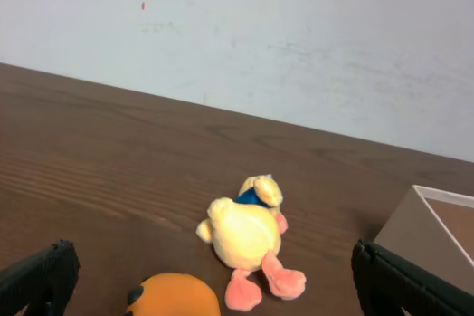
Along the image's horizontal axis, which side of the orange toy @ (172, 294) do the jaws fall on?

right

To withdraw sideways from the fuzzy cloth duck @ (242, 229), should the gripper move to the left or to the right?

left

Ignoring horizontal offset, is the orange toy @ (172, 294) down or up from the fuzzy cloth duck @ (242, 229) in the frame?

down

